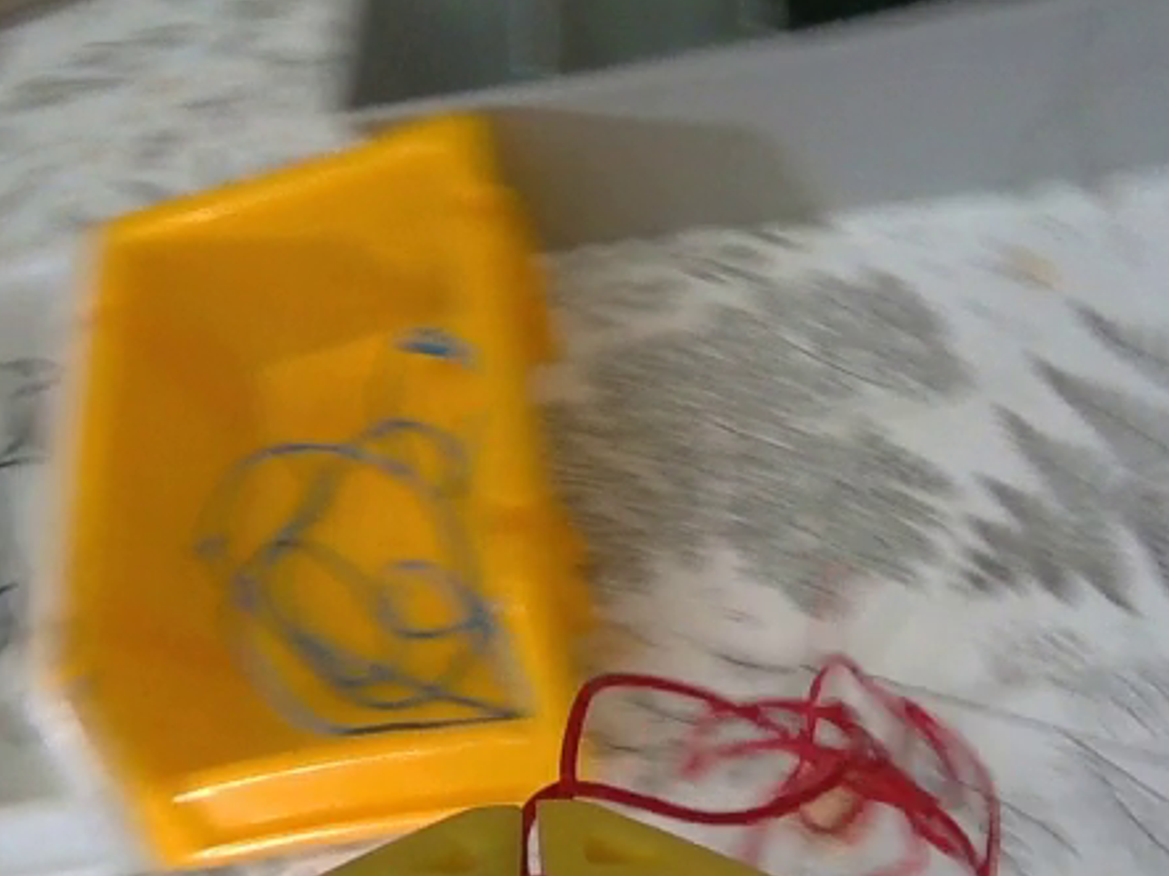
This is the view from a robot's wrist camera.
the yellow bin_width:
12.3 cm
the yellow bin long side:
17.9 cm
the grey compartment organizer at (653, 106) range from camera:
27.3 cm
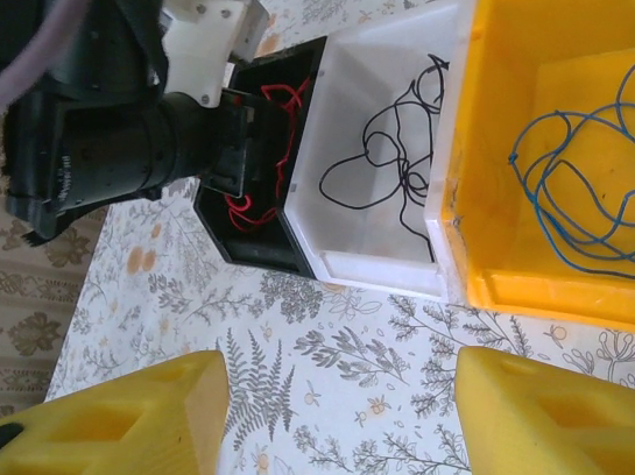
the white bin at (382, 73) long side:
18.1 cm
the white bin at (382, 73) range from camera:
36.4 cm
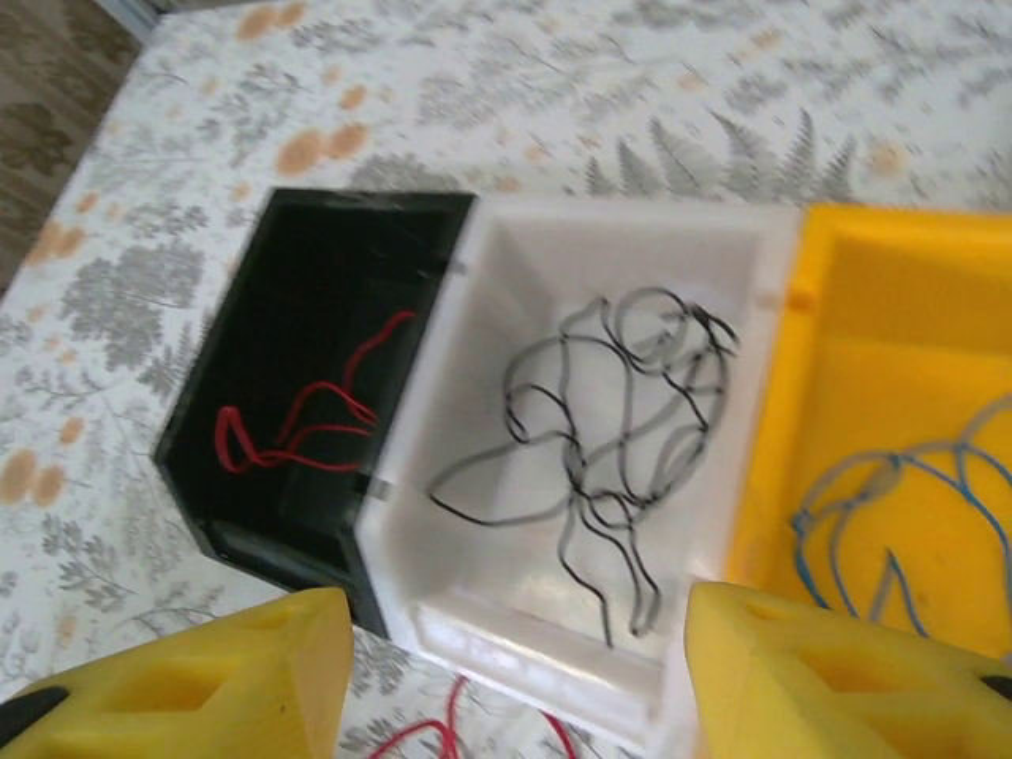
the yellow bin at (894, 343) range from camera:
23.7 cm
